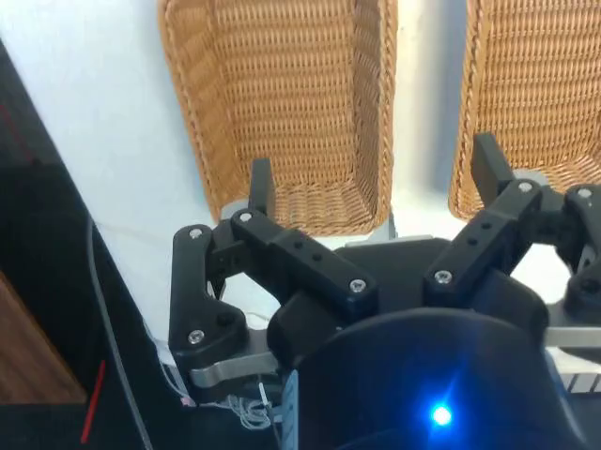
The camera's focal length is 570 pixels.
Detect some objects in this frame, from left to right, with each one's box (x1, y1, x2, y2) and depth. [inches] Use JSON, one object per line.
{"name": "brown wicker basket", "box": [159, 0, 397, 235], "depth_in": 22.7}
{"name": "brown wicker basket", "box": [449, 0, 601, 218], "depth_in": 22.1}

